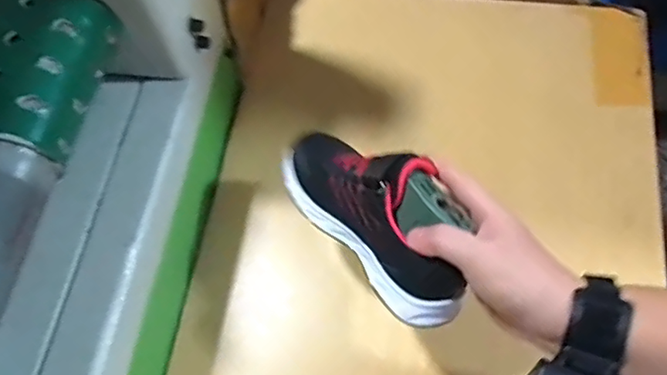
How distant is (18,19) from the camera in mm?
448

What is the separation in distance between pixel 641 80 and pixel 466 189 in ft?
1.192

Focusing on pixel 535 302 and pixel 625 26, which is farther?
pixel 625 26

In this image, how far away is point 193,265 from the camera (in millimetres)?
613

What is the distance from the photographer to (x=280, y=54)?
72.3 centimetres

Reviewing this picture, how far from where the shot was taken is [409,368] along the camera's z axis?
562 mm

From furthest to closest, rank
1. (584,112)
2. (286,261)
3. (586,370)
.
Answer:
(584,112) > (286,261) > (586,370)

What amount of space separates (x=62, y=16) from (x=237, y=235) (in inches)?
10.79

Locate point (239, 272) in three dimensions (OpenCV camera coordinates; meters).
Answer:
(-0.098, 0.089, 0.606)

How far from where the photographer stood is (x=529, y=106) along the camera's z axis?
2.231ft

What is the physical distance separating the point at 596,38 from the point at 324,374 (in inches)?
19.74

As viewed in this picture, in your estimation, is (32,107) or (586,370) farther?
(32,107)

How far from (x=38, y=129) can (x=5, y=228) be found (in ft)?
0.245

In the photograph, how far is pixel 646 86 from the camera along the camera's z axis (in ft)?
2.215

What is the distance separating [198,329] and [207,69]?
0.852ft

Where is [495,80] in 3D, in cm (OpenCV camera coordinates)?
(19.2, -12.7, 69.0)

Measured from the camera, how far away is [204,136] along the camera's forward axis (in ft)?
2.037

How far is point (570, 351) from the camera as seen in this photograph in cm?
38.0

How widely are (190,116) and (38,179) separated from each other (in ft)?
0.582

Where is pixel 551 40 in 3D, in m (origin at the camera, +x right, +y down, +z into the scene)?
(0.259, -0.174, 0.688)

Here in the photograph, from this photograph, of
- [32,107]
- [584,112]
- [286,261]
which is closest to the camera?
[32,107]

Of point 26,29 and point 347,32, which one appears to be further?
point 347,32

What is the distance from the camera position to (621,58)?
0.687m
